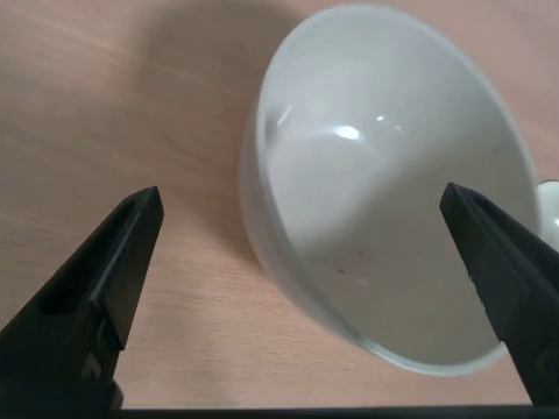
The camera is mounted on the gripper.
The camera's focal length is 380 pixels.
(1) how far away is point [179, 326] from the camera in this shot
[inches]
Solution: 6 inches
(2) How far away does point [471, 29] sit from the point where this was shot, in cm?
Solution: 35 centimetres
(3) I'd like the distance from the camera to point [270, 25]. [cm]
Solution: 22 centimetres
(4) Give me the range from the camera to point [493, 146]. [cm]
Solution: 18 centimetres
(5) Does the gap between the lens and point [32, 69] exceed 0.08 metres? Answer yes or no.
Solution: yes
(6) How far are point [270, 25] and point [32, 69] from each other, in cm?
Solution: 13 centimetres
